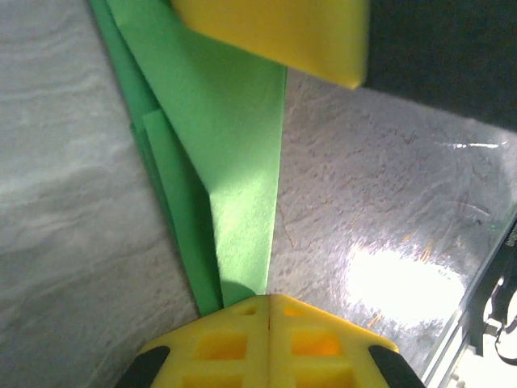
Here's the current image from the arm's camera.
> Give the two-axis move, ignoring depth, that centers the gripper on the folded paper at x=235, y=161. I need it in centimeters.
left: 0.8 centimetres; up: 4.6 centimetres
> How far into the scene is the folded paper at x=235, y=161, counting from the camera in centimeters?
7.8 centimetres
